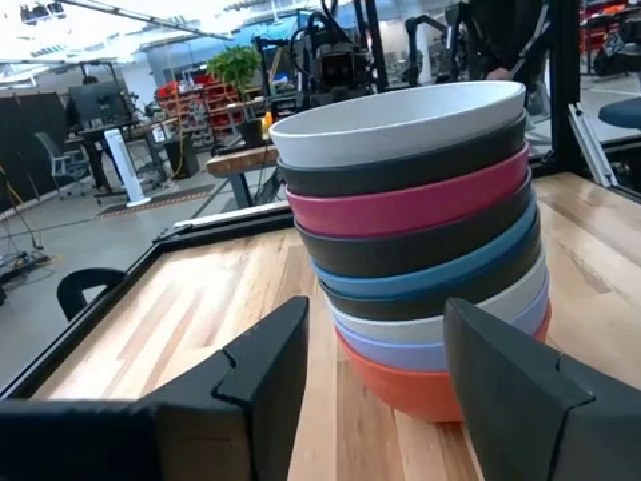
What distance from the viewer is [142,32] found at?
515.5 cm

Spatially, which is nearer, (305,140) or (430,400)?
(305,140)

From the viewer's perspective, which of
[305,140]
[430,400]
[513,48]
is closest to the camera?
[305,140]

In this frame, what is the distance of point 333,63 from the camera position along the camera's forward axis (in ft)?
1.902

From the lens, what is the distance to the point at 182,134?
214.15 inches

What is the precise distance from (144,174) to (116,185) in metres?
0.404

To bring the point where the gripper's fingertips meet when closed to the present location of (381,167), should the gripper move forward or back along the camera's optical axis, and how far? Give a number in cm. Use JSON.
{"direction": "forward", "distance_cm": 9.3}

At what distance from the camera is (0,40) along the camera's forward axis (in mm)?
4958

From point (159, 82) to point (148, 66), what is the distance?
21.3cm

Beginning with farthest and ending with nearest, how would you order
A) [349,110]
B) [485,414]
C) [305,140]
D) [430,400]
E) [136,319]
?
1. [136,319]
2. [349,110]
3. [430,400]
4. [305,140]
5. [485,414]

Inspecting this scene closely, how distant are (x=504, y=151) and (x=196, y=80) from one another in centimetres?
566.8

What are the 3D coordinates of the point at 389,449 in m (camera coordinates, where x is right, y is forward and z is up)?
(0.047, 0.290, -0.142)

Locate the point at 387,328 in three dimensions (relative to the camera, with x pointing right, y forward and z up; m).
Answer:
(0.039, 0.245, -0.050)

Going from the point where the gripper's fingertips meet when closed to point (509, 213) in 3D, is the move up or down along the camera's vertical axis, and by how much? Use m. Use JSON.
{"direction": "up", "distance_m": 0.035}

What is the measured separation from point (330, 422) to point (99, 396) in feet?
0.808

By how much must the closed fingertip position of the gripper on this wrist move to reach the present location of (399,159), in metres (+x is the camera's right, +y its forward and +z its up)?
(0.020, 0.090, 0.057)

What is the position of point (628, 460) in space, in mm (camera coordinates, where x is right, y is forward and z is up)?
(33, 44, -24)

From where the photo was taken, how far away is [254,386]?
0.065 m

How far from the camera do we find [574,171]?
70.4 cm

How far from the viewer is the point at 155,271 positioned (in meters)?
0.723

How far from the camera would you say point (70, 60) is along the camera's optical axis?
5193 mm

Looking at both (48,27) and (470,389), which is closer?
(470,389)

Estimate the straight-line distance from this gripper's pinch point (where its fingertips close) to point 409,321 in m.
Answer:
0.136

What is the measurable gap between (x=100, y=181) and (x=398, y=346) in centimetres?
618.8

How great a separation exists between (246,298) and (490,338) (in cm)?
49.8

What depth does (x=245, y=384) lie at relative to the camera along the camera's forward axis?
6.5 cm

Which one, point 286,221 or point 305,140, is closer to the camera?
point 305,140
